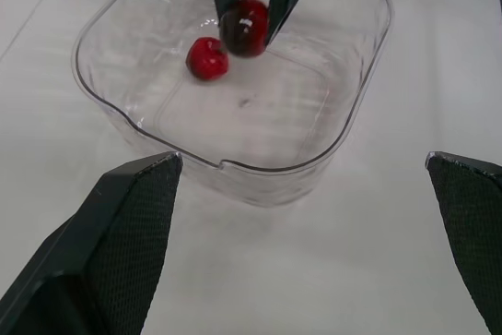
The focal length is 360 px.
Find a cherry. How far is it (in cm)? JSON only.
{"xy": [245, 21], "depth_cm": 17.6}
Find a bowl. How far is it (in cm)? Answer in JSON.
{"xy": [257, 132], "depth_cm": 24.5}
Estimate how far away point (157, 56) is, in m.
0.26
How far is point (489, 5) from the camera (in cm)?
32.0
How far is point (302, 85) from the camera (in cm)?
26.6
